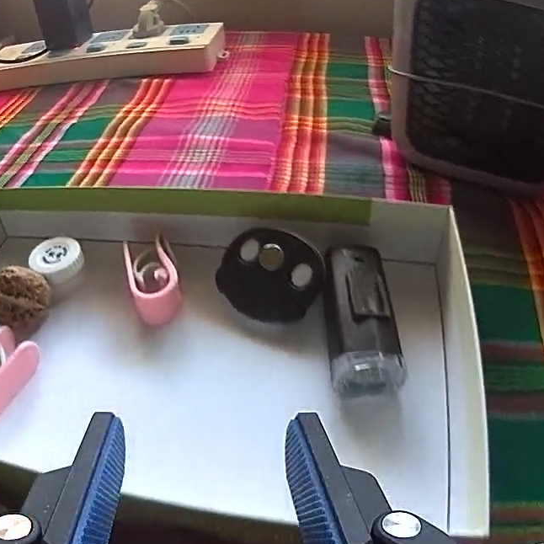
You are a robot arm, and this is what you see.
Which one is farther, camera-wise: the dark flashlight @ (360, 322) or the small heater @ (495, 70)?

The small heater lies farther out.

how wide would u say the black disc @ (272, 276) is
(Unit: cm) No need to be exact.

Just about 5 cm.

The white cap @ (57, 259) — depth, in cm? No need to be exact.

The white cap @ (57, 259) sits about 24 cm away.

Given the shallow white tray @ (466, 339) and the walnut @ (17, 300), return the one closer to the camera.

That would be the shallow white tray.

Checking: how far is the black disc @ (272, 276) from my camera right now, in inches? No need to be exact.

It's roughly 9 in from the lens.

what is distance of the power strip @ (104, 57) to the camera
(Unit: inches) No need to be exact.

17 in or so.

